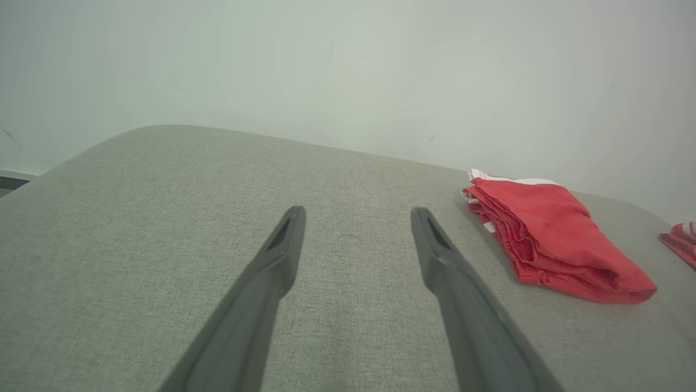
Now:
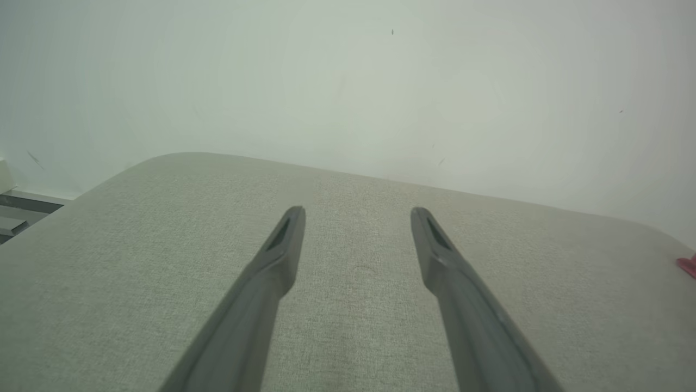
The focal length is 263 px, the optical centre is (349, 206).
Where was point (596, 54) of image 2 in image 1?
[589, 29]
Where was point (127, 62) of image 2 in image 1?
[102, 30]
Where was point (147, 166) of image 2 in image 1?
[124, 137]
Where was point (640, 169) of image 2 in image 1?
[627, 149]
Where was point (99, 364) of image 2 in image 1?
[72, 330]
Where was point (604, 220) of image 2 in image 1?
[590, 196]
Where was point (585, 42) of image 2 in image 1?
[579, 16]
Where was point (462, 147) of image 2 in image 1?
[452, 124]
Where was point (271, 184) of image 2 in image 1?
[255, 156]
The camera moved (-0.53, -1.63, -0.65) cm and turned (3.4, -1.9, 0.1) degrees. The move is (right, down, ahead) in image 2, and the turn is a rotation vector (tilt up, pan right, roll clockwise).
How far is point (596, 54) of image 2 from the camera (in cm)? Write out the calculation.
Match in image 1: (589, 29)
Lens distortion: too large to triangulate
Depth by eye: about 52.3 cm
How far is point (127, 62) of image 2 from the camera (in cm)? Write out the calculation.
Match in image 1: (102, 30)
Lens distortion: too large to triangulate
Depth by eye: about 54.0 cm
